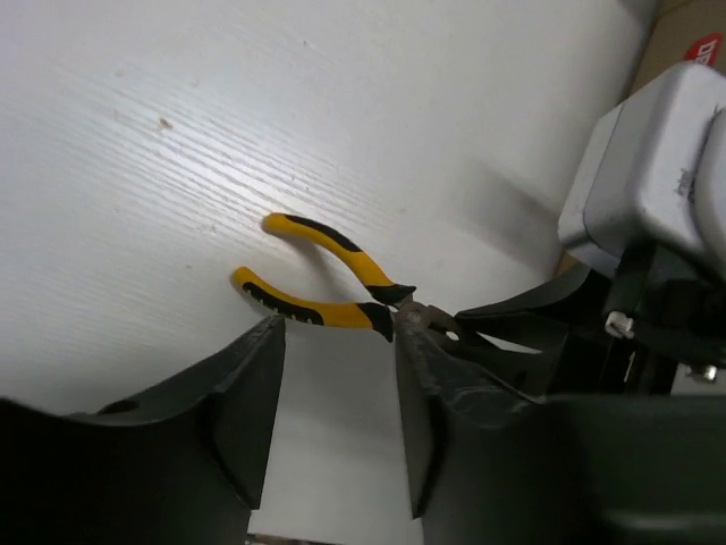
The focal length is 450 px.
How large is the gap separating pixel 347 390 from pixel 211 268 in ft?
0.39

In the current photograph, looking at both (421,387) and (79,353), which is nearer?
(421,387)

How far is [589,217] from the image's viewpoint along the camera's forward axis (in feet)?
0.29

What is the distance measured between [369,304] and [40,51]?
0.21 m

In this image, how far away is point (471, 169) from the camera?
0.34m

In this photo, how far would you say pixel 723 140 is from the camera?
0.08m

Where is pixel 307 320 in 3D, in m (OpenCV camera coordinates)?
(-0.026, 0.025, 0.251)

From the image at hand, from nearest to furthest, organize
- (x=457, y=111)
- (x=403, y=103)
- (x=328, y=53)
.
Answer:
(x=328, y=53), (x=403, y=103), (x=457, y=111)

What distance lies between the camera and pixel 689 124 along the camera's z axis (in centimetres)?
7.9

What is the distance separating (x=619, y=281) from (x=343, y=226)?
0.22 metres

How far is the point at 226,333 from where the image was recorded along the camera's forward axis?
0.853ft

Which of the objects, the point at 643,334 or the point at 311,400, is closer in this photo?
the point at 643,334

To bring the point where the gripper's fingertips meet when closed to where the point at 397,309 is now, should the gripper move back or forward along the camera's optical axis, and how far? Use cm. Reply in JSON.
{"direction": "forward", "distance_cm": 8.7}

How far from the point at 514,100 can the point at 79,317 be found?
33.8cm

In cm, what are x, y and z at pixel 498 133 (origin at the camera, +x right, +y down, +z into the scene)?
(11.3, -11.2, 34.6)

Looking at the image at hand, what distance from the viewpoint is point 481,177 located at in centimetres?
33.9

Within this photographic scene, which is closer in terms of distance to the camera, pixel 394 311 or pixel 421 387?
pixel 421 387

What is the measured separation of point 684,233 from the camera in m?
0.07

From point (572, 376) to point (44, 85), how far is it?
26.7 centimetres

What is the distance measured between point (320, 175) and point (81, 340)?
16.4 centimetres

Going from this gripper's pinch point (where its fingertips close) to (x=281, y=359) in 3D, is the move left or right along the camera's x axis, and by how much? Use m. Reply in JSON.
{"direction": "left", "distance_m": 0.019}

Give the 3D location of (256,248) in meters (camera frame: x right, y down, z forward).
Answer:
(-0.058, -0.017, 0.267)

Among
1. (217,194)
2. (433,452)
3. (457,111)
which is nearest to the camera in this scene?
(433,452)

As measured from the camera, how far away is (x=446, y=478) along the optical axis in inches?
2.66

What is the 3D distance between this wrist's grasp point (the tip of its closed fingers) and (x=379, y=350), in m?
0.16

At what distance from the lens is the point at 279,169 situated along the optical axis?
272 mm

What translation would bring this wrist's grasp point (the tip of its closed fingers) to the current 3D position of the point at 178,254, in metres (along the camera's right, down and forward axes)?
(-0.093, -0.029, 0.098)
